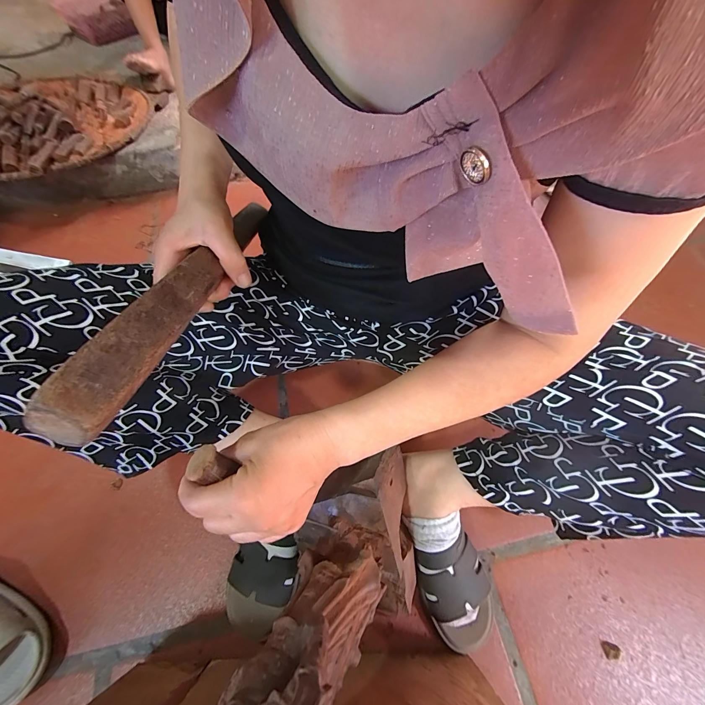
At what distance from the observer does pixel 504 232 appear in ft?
0.483

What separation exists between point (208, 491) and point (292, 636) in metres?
0.121

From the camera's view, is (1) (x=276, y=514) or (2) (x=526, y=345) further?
(2) (x=526, y=345)

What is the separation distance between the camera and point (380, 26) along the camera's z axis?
0.452ft

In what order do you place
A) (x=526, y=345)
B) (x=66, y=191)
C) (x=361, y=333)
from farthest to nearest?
(x=66, y=191) > (x=361, y=333) > (x=526, y=345)

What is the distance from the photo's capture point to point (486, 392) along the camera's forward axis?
0.248 metres

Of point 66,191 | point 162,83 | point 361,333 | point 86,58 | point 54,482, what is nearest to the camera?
point 361,333

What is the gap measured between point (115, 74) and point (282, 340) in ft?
3.967

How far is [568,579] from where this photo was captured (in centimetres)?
44.6

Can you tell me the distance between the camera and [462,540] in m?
0.406

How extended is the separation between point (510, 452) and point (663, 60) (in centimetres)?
34.1

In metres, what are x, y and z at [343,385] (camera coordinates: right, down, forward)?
(-0.018, 0.062, 0.581)

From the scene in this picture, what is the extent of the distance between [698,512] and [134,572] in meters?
0.649

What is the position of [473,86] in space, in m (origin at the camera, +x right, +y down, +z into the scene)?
(0.051, -0.111, 0.130)

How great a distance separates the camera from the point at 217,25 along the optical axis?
0.140 metres

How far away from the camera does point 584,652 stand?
40.4 cm

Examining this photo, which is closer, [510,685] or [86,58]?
[510,685]

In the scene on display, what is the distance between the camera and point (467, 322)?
0.351 m

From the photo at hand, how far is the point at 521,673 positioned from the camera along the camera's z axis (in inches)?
15.51

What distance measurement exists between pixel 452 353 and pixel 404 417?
2.80 inches

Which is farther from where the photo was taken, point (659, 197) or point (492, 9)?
point (659, 197)

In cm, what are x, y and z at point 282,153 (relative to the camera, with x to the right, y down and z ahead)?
(-3.8, -10.8, 16.9)

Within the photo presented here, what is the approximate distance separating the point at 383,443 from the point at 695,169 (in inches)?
9.06
